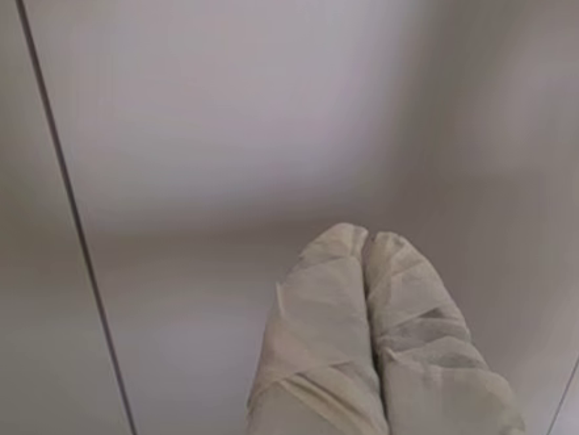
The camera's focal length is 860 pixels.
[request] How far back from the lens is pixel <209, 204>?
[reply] 657 millimeters.
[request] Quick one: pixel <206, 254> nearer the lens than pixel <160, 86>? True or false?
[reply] False.
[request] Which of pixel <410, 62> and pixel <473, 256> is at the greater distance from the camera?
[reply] Pixel <473, 256>.
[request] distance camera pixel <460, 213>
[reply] 712 millimeters.
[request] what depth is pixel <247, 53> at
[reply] 571 millimeters.
